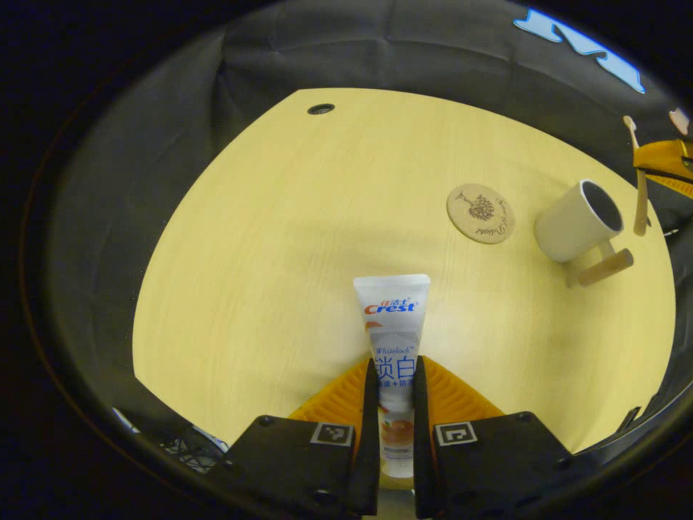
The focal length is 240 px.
**Distance of the round cork coaster at (481, 213) from the lens?
[A] 11.7 centimetres
[B] 24.3 centimetres
[C] 104.7 centimetres
[D] 50.5 centimetres**
[B]

**Any idea how far the round cork coaster at (481, 213) is from the spot at pixel (299, 139)?
[A] 30.5 centimetres
[B] 62.5 centimetres
[C] 14.9 centimetres**
[A]

**Which is closer to where the photo was taken from, the white toothpaste tube at (392, 325) or the spot at pixel (364, 227)?
[A] the spot at pixel (364, 227)
[B] the white toothpaste tube at (392, 325)**
[B]

**Which one's nearer, the pale wooden desktop at (302, 238) or the spot at pixel (299, 139)?
[A] the pale wooden desktop at (302, 238)
[B] the spot at pixel (299, 139)**
[A]

